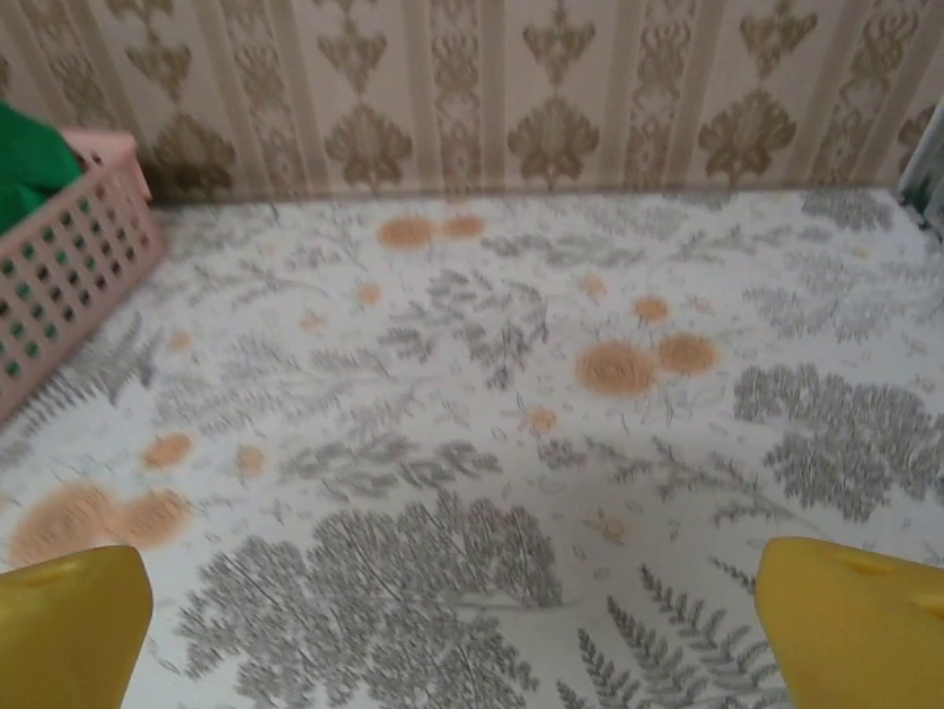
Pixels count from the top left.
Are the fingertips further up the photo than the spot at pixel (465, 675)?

Yes.

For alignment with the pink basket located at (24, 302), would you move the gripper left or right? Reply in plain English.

Hmm, left.

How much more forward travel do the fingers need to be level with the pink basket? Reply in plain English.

Still 234 mm.

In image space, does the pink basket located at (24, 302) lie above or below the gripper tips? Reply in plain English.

The pink basket located at (24, 302) appears above the gripper tips in the picture.

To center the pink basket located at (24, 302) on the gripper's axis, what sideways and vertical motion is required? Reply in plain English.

You'd move 224 mm left and 48 mm down.

